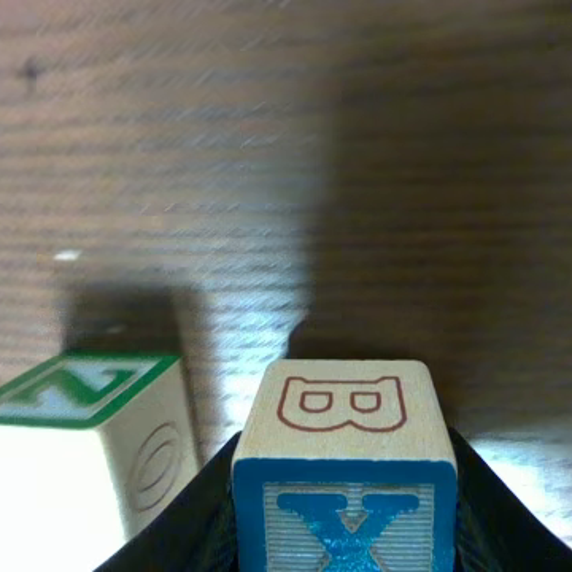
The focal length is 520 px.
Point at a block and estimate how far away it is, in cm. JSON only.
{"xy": [343, 461], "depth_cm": 7.2}
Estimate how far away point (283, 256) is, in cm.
9.5
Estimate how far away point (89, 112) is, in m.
0.096
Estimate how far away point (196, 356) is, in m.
0.105
